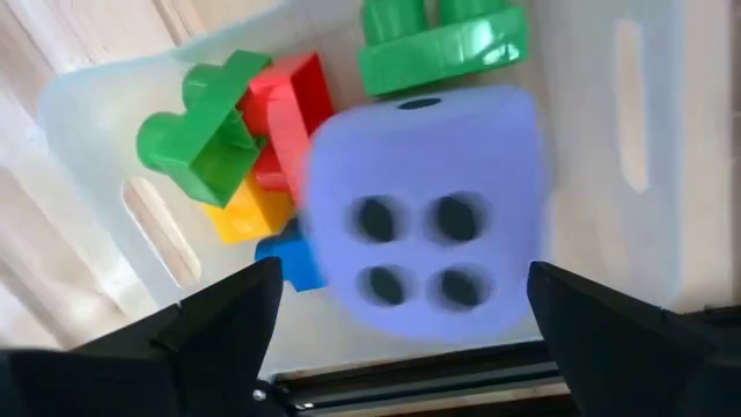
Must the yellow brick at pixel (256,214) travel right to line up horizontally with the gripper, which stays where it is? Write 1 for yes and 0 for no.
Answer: 1
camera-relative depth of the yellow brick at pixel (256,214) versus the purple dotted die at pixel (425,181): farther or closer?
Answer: Farther
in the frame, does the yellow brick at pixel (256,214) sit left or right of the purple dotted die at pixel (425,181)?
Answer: Left
